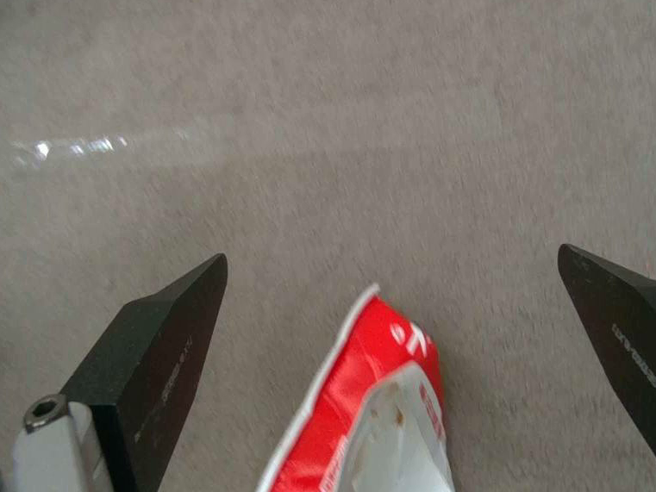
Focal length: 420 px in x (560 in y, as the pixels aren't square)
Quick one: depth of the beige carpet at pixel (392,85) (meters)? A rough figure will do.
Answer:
Roughly 0.39 m.
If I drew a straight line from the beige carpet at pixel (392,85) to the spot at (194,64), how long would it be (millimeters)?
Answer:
237 mm
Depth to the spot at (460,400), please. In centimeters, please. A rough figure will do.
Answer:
26 cm or so.
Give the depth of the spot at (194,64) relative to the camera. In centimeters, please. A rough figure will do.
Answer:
The spot at (194,64) sits about 49 cm away.
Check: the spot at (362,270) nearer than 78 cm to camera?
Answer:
yep
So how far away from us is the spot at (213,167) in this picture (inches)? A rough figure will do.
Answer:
About 16 in from the camera.
